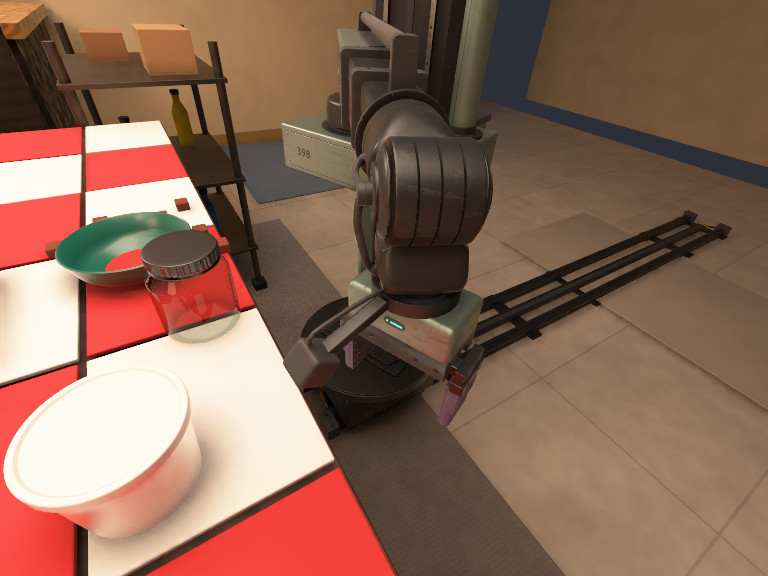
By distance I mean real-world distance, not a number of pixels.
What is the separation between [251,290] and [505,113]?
432.9cm

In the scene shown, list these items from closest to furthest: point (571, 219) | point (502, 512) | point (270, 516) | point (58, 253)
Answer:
1. point (270, 516)
2. point (58, 253)
3. point (502, 512)
4. point (571, 219)

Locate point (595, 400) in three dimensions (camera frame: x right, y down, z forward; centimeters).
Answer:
(75.8, 40.3, 132.8)

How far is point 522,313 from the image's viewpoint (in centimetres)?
164.0

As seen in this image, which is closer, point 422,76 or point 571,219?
point 422,76

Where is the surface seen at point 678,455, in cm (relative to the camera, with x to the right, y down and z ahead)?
(93.8, 53.3, 117.9)

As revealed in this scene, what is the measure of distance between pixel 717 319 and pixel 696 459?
854 mm

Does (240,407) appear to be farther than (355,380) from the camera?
No

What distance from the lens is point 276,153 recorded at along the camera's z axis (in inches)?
121.78

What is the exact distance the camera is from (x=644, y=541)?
98.2 centimetres

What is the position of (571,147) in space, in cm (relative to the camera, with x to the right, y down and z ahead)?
(188.1, -140.9, 371.5)

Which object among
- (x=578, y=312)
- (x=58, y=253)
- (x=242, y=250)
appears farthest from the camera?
(x=578, y=312)

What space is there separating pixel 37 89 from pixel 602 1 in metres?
5.46

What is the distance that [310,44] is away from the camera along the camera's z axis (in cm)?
307.3

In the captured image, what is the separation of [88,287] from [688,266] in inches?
102.11

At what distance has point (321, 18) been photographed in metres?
3.01

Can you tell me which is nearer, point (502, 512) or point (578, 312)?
point (502, 512)

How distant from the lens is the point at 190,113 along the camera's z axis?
9.502 ft

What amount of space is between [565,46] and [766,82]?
7.222ft

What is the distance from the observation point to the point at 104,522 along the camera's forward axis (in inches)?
10.27

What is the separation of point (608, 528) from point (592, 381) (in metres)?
0.52

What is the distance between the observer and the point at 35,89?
4.826ft

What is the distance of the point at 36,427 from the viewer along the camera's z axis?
266mm
